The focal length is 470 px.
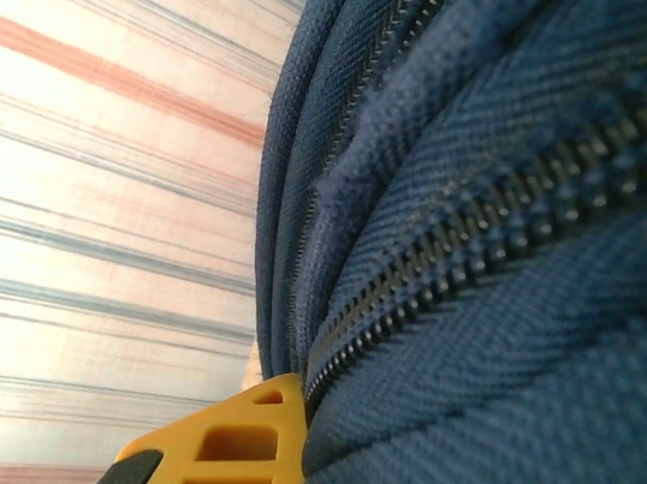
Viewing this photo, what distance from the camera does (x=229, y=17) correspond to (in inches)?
27.04

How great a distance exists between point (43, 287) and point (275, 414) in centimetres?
62.9

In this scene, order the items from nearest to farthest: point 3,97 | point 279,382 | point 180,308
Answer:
point 279,382
point 3,97
point 180,308

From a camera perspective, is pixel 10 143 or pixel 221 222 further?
pixel 221 222

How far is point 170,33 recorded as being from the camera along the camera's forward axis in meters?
0.648

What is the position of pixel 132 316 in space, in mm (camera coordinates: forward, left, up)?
(655, 263, -103)

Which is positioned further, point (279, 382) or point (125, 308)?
point (125, 308)

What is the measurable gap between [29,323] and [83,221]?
0.143 meters

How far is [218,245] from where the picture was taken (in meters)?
0.707

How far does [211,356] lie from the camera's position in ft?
2.343

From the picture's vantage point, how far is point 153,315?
2.190 ft

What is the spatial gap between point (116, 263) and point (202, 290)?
0.415ft

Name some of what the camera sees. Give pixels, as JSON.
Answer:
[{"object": "zipper", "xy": [505, 222]}]

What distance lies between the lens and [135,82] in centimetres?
63.2

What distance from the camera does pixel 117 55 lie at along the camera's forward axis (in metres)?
0.618

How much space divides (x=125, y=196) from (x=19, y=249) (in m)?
0.141

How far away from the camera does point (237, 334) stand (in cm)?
73.2

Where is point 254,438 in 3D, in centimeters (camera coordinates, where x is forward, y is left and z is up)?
(7.3, 1.1, -3.0)
